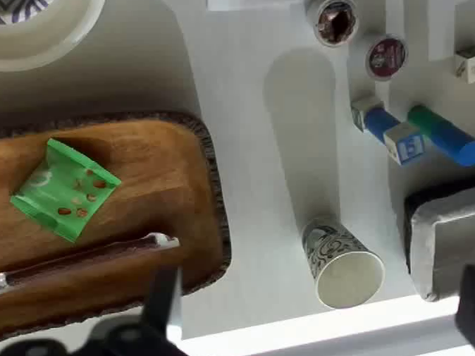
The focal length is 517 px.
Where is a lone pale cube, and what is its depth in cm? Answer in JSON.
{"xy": [473, 64], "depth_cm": 59.4}
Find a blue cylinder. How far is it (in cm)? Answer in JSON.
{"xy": [379, 122], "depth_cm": 57.9}
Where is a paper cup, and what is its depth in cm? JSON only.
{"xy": [344, 262], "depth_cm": 62.2}
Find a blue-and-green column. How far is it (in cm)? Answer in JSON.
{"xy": [443, 133], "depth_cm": 58.1}
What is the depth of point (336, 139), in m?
0.650
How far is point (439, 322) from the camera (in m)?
0.852
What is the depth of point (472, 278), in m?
0.153
